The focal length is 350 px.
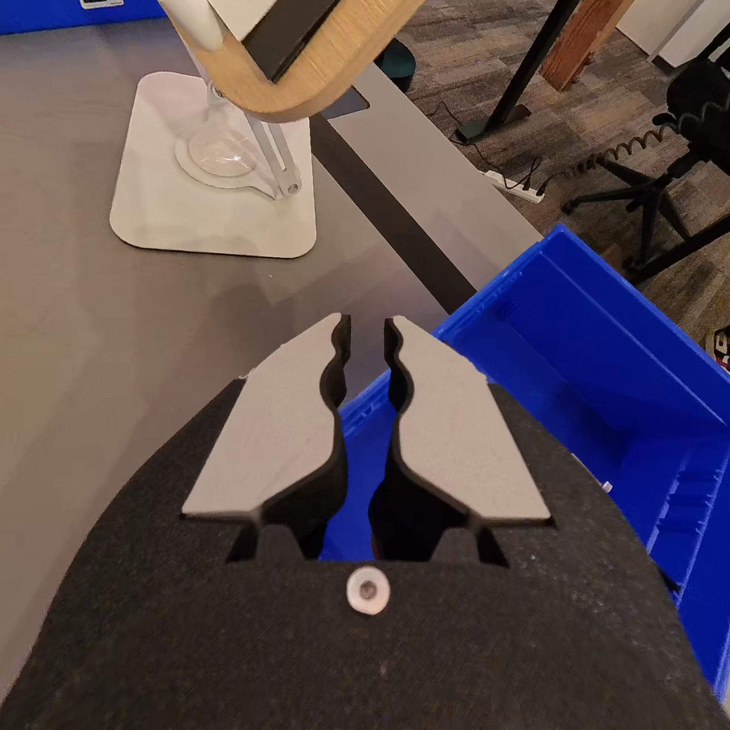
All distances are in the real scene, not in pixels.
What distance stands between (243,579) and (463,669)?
0.101 ft

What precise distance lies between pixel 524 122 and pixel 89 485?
2.367 m

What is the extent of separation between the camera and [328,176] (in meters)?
0.363

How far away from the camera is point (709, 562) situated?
21.2 centimetres

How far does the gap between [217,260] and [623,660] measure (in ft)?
1.062

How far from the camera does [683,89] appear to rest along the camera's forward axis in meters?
1.194

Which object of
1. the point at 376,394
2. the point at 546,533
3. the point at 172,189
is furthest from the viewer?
the point at 172,189

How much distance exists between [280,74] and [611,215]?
212.1 centimetres

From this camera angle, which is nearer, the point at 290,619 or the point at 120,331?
the point at 290,619

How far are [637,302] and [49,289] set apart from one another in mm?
437

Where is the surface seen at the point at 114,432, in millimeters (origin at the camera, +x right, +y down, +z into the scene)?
(-166, 43, 233)

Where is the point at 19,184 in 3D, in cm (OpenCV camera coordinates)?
(-27.9, -14.7, 27.5)

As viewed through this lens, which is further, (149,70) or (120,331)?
(149,70)

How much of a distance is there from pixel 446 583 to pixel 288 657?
0.074 ft

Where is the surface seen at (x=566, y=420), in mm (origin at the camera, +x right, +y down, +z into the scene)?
(187, 49, 326)

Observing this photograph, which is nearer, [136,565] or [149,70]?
[136,565]

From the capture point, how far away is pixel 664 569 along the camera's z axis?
0.226m

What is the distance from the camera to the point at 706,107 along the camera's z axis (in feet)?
3.770

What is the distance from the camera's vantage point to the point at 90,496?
0.219 m

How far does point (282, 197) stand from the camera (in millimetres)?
326

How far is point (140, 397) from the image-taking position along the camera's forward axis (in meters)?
0.245

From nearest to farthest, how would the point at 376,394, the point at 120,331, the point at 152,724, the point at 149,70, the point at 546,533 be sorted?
the point at 152,724
the point at 546,533
the point at 376,394
the point at 120,331
the point at 149,70

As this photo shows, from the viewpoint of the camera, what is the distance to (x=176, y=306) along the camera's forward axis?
0.273m
